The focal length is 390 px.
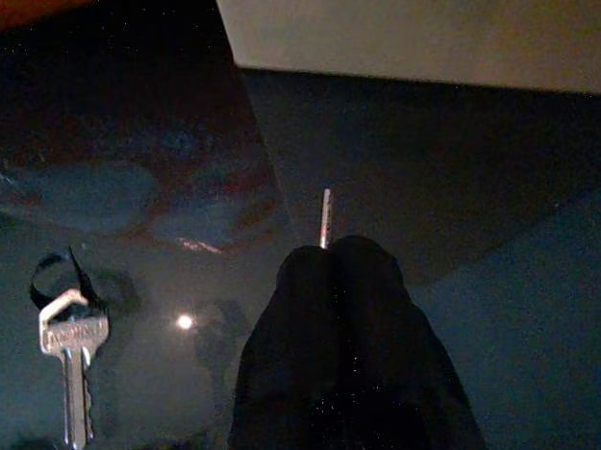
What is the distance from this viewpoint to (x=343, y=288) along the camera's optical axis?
7.7 cm

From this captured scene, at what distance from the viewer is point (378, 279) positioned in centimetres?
7.4

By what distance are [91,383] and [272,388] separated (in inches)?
4.21

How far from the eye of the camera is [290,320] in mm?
65

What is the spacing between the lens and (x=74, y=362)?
128 mm

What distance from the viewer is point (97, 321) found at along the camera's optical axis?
0.435 ft

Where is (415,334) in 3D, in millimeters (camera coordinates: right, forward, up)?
(19, 64, -18)

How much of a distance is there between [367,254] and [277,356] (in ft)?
0.108

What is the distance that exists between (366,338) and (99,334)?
0.107m

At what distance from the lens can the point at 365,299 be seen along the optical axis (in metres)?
0.069

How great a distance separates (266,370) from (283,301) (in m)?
0.015

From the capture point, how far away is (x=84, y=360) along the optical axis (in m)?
0.130

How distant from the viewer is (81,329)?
131 mm

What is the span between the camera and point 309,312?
0.216ft

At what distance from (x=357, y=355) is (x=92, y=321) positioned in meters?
0.108

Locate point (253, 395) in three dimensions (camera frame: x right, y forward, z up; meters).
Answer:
(-0.007, 0.057, -0.025)

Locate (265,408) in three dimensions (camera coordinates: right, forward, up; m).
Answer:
(-0.005, 0.054, -0.026)
